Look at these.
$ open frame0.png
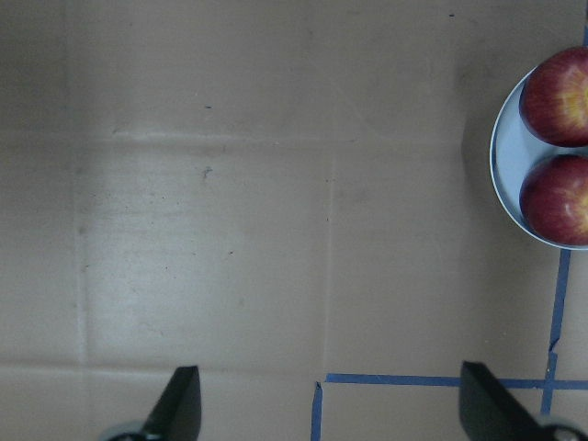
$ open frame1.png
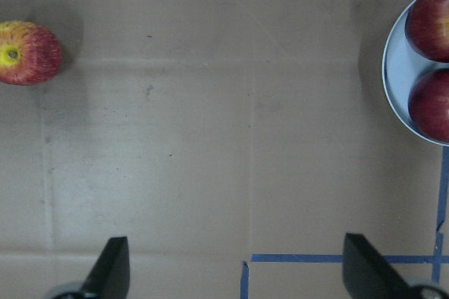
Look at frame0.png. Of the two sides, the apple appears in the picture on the right.
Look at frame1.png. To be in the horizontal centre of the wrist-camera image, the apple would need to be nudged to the right.
